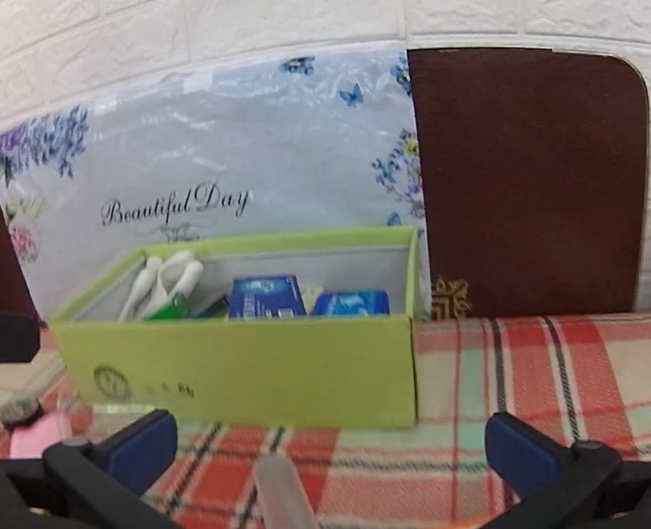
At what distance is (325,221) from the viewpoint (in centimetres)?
43.5

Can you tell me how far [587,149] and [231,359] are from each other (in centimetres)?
33.5

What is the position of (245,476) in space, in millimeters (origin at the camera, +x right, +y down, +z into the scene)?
(-52, 136, 288)

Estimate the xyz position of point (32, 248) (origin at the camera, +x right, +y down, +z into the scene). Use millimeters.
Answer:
(-356, -24, 511)

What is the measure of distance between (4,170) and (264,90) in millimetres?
341

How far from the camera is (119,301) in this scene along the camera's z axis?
1.405ft

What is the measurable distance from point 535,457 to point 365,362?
7.63 inches

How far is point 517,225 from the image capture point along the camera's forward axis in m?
0.403

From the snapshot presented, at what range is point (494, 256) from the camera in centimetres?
41.7

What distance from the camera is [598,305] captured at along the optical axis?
410 millimetres

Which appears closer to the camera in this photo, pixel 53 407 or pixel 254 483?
pixel 254 483

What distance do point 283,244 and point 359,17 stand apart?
0.218 meters

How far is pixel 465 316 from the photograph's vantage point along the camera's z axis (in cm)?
44.5

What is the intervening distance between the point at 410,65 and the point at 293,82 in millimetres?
101

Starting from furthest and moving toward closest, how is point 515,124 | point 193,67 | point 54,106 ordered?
point 54,106 → point 193,67 → point 515,124

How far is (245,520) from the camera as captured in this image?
25.4 cm

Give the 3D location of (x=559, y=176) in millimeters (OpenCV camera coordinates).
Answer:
(202, -78, 380)

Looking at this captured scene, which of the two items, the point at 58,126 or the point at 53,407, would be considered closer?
the point at 53,407

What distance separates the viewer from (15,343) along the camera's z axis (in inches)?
6.03

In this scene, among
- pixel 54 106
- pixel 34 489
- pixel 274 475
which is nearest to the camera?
pixel 34 489

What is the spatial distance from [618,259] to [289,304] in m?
0.303

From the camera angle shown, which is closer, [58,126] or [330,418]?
[330,418]

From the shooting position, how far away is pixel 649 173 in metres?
0.360
